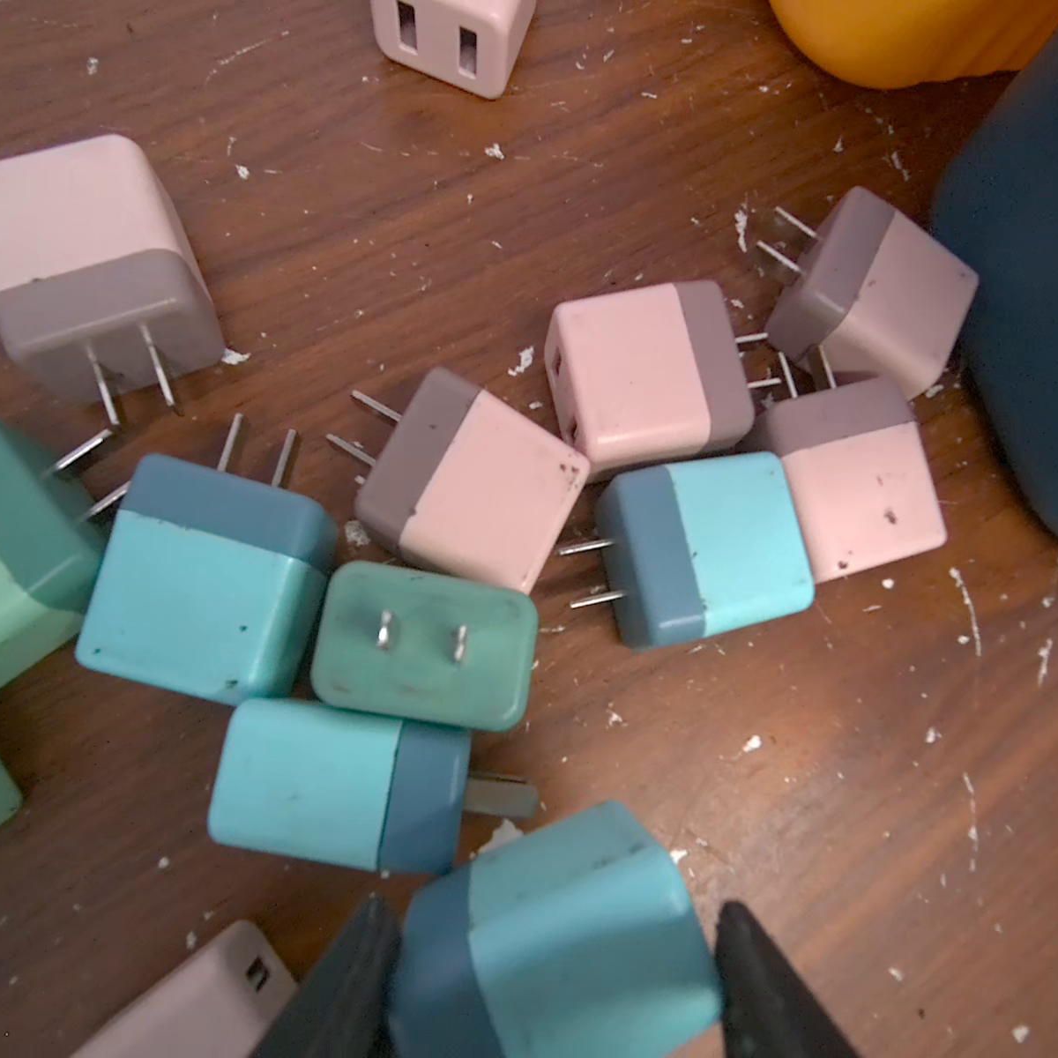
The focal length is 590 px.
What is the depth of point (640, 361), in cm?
14.9
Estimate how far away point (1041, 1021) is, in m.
0.167
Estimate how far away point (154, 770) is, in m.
0.142
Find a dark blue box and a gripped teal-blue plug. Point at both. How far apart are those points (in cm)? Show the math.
Dark blue box: at (1054, 368), depth ≈ 16.2 cm
Gripped teal-blue plug: at (570, 953), depth ≈ 7.7 cm
Difference in the image plane ≈ 16.8 cm
Depth difference = 16.2 - 7.7 = 8.5 cm
Distance = √(difference in the image plane² + depth difference²) = √(16.8² + 8.5²) = 18.8 cm
